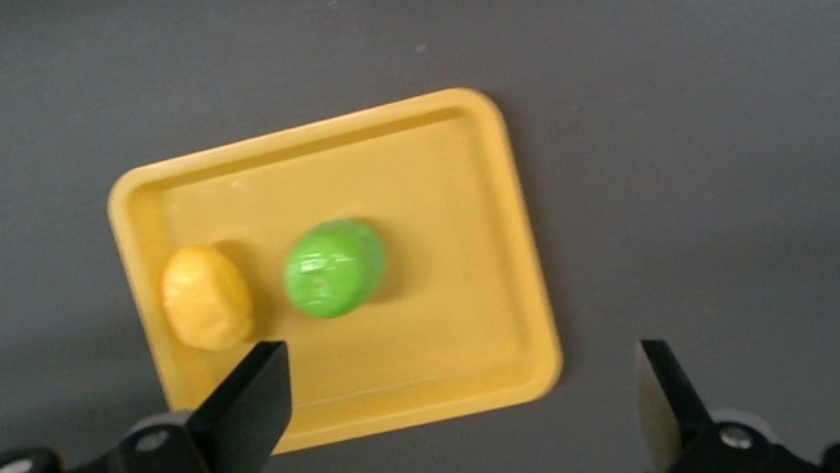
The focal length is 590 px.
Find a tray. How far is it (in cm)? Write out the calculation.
Location: (453, 337)
Edges: (296, 128), (372, 432)
Apparent size = √((372 - 296)² + (432 - 128)²) = 313 px
Physical size ≈ 26.1 cm
Depth = focal length × physical size / apparent size = 590 × 26.1 / 313 = 49.2 cm
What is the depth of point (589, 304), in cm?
50.0
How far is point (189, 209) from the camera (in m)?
0.50
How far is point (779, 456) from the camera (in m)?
0.10
